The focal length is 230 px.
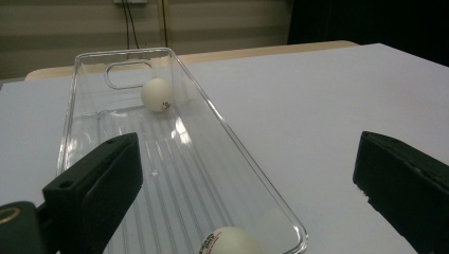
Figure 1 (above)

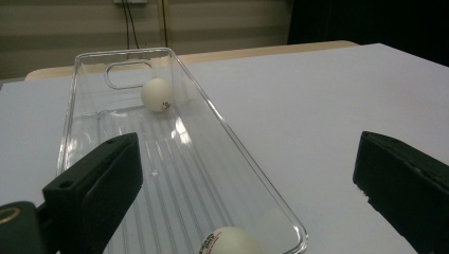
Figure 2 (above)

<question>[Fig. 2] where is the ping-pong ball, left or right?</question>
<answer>Left.</answer>
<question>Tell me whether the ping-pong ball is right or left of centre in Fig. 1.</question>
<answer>Left.</answer>
